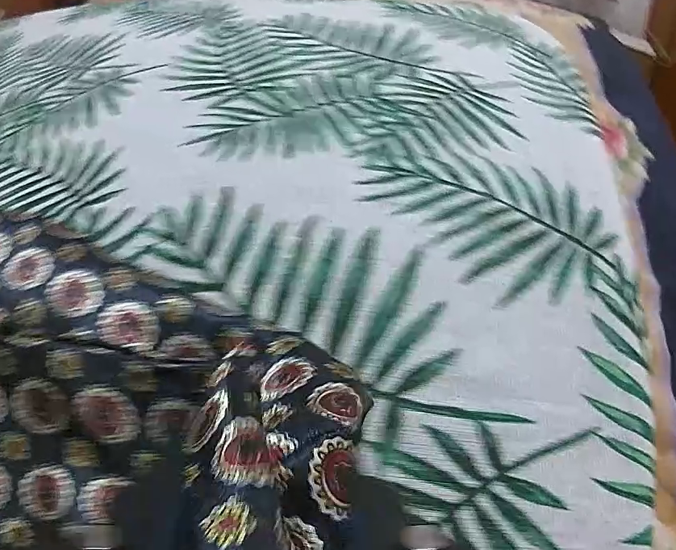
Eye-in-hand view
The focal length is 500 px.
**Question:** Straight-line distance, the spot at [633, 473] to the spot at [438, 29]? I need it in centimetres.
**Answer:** Best guess: 28.4 centimetres.

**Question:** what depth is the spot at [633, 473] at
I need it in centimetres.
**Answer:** 12.0 centimetres, roughly.

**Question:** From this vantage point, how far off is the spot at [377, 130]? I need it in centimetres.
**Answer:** That's 22.1 centimetres.

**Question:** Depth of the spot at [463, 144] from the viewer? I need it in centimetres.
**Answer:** Approximately 21.5 centimetres.

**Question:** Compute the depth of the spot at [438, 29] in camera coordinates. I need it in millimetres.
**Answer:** It's 301 millimetres away.

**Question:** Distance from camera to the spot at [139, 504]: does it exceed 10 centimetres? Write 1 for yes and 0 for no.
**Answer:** 0

